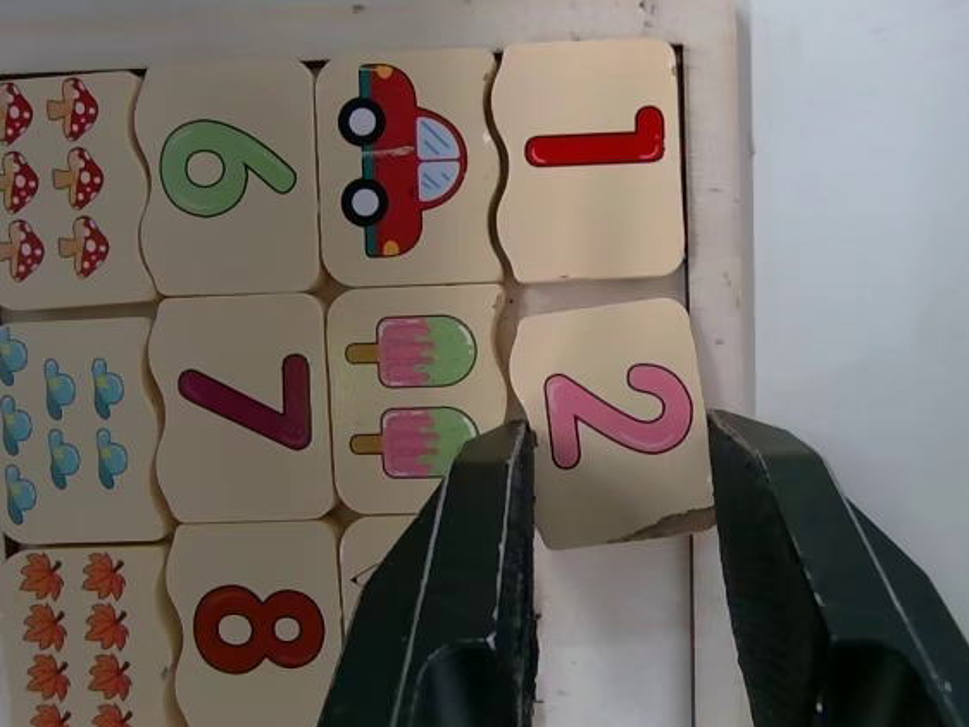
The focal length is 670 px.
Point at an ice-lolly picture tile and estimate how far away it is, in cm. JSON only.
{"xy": [583, 111], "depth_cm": 10.1}
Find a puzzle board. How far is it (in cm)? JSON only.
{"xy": [699, 24], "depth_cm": 10.2}
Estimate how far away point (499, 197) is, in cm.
10.3
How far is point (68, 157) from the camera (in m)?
0.10
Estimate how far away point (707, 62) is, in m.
0.10
